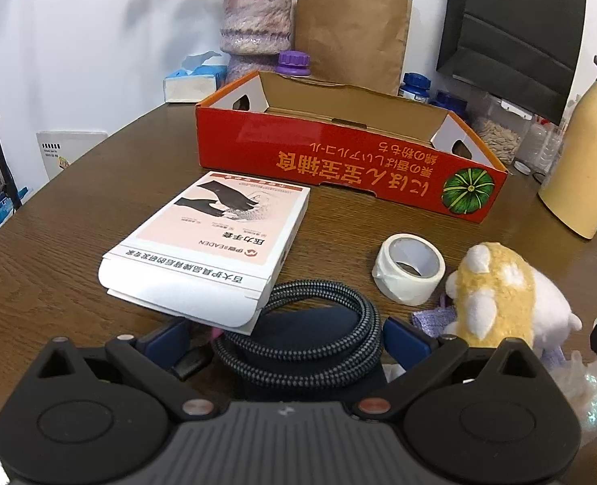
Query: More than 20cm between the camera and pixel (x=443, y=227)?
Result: yes
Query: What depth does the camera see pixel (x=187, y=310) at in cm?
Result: 13.4cm
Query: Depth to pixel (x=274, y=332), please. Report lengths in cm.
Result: 14.3cm
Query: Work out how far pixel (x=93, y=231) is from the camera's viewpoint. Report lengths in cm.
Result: 22.1cm
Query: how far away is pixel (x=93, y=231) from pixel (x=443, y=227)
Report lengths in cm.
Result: 33.3cm
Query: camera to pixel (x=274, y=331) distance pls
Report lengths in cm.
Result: 14.4cm
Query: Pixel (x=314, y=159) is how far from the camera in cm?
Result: 28.3cm
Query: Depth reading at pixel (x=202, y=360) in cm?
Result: 13.9cm
